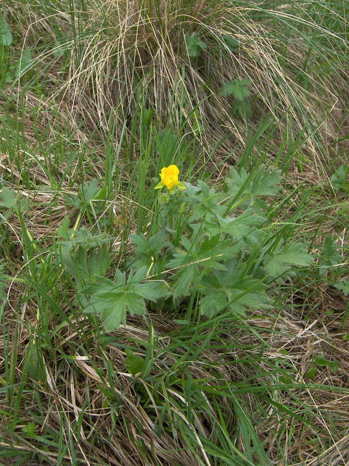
In terms of distance to the camera, which is greater: the small broad leaf at (23, 63) or the ranunculus grandiflorus specimen at (169, 178)?
=> It would be the small broad leaf.
How much length does the palmate leaf at (122, 297) have (cm)?
=> It comes to about 7.6 centimetres.
would the buttercup plant at (203, 252) be more than 9 centimetres across
Yes or no?
=> yes
